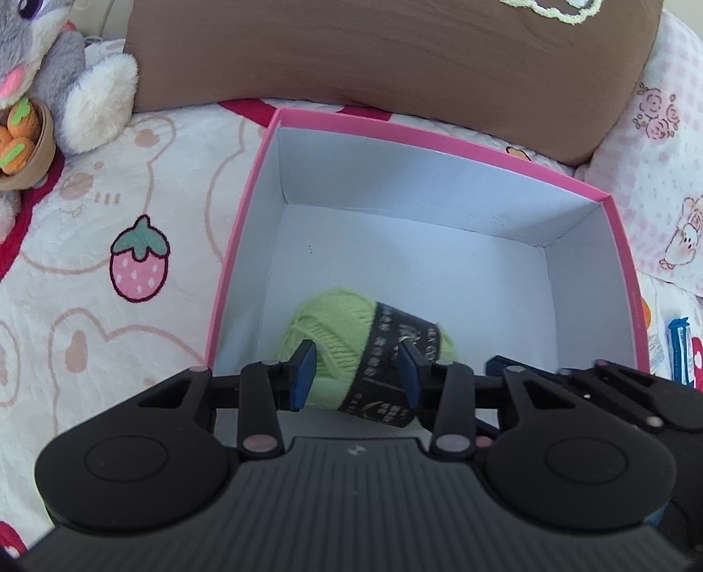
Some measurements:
Looking at this photo, what's the depth of the pink box at (441, 142), in inches? Roughly is fine. Number only.
8
Which is further off, the spot at pixel (313, 159) or the green yarn ball at (347, 339)?
spot at pixel (313, 159)
How much distance separates the camera from the spot at pixel (433, 327), in inches? Roughly is fine. Number only.
7
Could you estimate how far the spot at pixel (616, 348) is from the camera, in inches? Roughly is fine. Number only.
8
What distance separates the spot at pixel (619, 208) from the camera, in inches? Roughly is fine. Number only.
12
